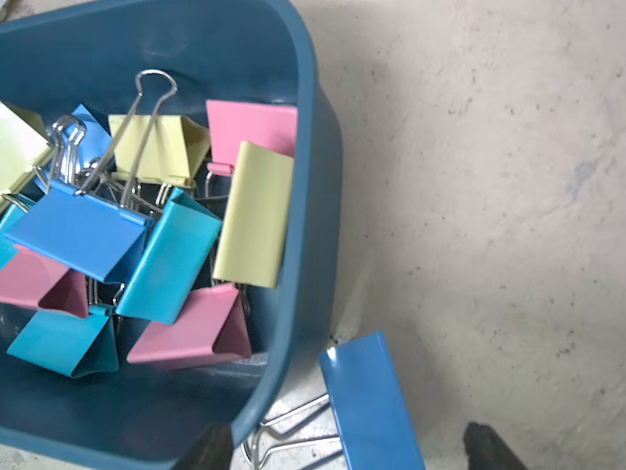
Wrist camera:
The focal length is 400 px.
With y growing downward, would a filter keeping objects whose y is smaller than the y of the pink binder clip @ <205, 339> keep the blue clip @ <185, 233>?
Yes
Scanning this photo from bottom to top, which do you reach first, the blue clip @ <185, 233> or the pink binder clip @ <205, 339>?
The pink binder clip
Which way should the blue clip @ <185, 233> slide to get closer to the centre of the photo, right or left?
Right
